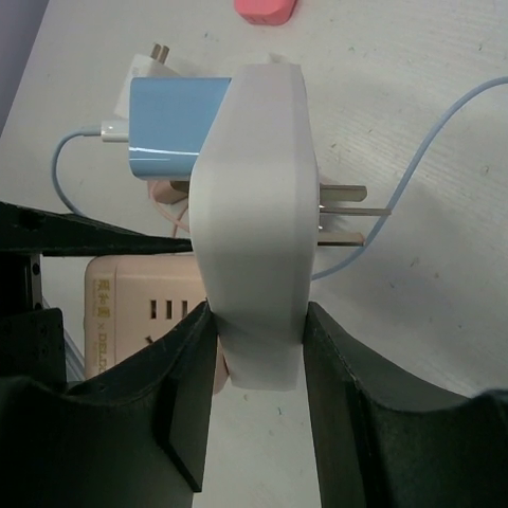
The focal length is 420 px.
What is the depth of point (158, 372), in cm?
8.5
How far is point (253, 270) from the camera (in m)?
0.11
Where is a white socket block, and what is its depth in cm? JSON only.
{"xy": [255, 191], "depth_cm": 9.7}
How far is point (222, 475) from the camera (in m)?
0.32
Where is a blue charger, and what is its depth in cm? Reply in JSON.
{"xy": [175, 123], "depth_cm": 17.0}
